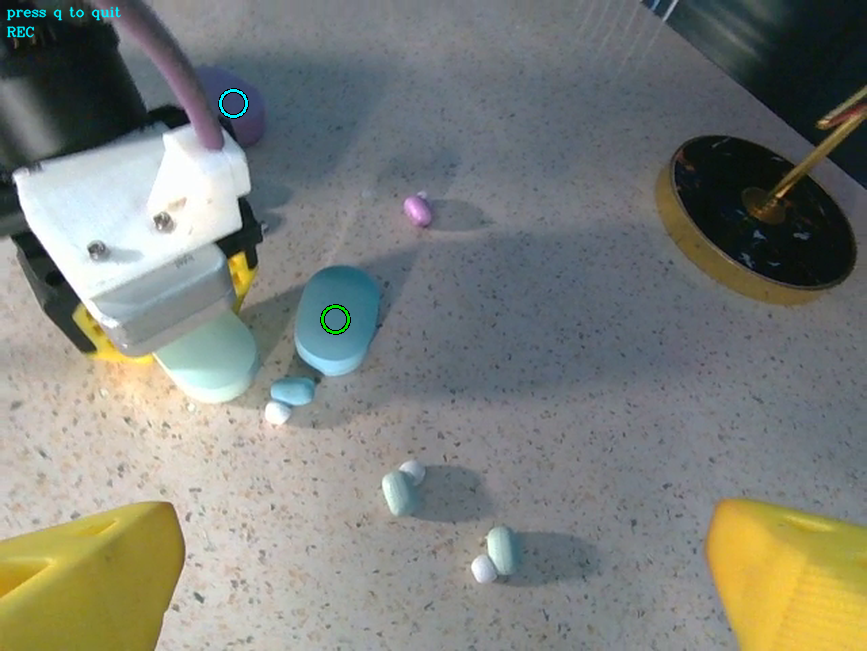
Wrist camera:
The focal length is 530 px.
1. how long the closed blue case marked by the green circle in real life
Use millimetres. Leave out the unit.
60
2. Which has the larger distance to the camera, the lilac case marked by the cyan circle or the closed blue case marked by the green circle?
lilac case
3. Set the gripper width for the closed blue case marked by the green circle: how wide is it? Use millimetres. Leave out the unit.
41
